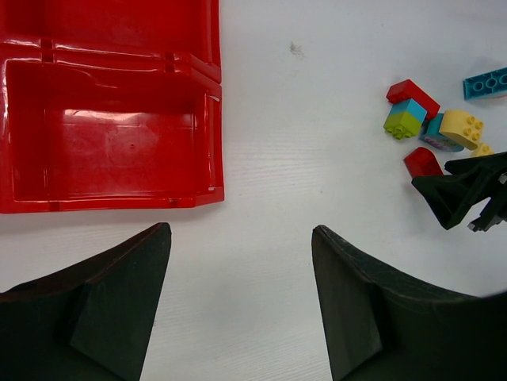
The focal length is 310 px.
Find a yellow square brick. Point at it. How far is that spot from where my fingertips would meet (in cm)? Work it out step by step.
Where the fingertips would meet: at (238, 230), depth: about 14.9 cm
Yellow square brick: at (460, 126), depth: about 38.9 cm
Forward = object depth - fingertip depth = 38.9 - 14.9 = 24.0 cm
Right of the fingertips: about 27.3 cm
Down from the fingertips: about -10.4 cm
Straight-line distance = sqrt(forward^2 + right^2 + down^2) = sqrt(24.0^2 + 27.3^2 + (-10.4)^2) = 37.8 cm
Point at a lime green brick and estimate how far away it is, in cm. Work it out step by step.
Position in the image: (402, 125)
Edge pixels: (400, 113), (405, 137)
Size in pixels = sqrt((405 - 400)^2 + (137 - 113)^2) = 25 px
Physical size: about 3.3 cm
Depth = focal length * physical size / size in pixels = 310 * 3.3 / 25 = 40.9 cm
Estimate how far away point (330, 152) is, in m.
0.392
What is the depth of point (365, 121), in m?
0.408
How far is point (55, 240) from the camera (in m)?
0.297
